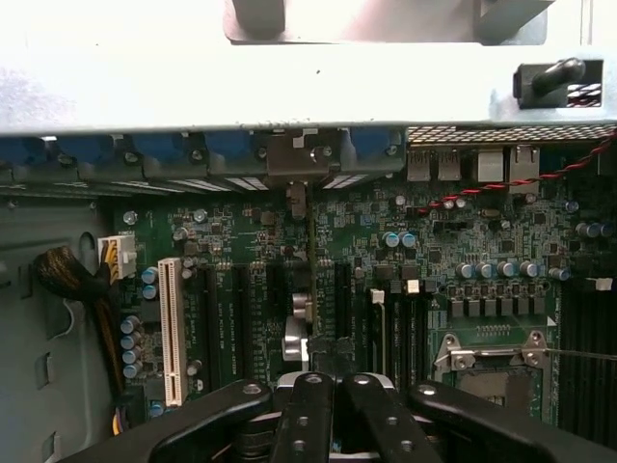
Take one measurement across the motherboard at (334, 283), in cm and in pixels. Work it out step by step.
Actual span ≈ 27.3 cm
Edges: (122, 280), (561, 287)
Span in pixels = √((561 - 122)² + (287 - 280)²) = 439 px
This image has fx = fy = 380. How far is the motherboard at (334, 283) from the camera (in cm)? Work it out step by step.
Distance from the camera = focal length · actual span / span in pixels = 380 · 27.3 / 439 = 23.6 cm
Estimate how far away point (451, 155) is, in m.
0.213
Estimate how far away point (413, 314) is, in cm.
23.2
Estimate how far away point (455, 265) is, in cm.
23.5
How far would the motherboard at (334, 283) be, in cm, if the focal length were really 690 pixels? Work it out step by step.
Distance from the camera = focal length · actual span / span in pixels = 690 · 27.3 / 439 = 42.9 cm
